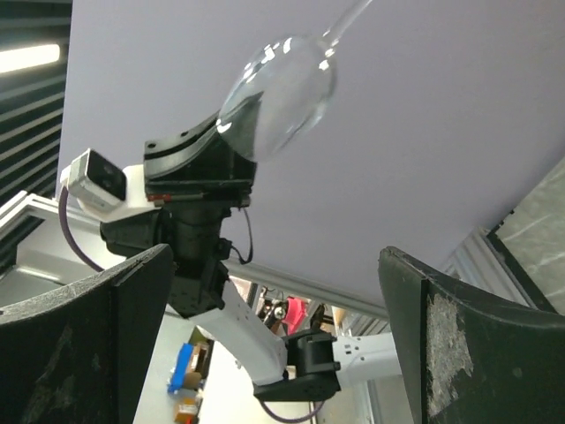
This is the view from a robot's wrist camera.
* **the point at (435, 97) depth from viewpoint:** 60.2cm.
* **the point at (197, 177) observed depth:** 30.9cm.
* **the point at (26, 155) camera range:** 267.0cm.
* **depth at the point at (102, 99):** 63.4cm.
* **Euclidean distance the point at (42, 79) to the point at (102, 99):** 261.3cm.
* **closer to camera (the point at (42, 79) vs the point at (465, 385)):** The point at (465, 385).
